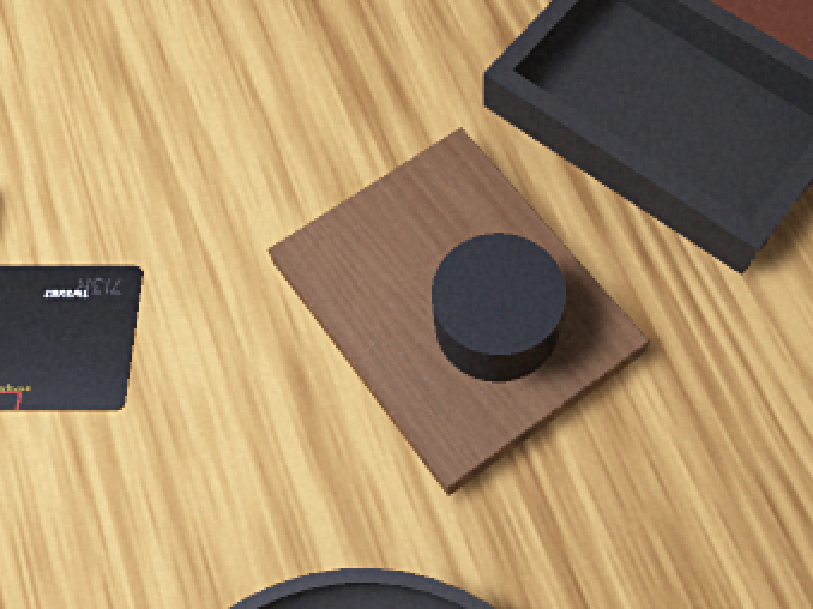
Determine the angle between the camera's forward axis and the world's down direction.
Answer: 25°
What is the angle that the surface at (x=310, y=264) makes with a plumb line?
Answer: 90°
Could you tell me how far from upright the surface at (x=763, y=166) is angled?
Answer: 90°
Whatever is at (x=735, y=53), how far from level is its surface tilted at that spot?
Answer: 88°
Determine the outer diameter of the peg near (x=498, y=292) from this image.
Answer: 4.2 centimetres
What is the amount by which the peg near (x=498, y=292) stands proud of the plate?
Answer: 2.4 centimetres
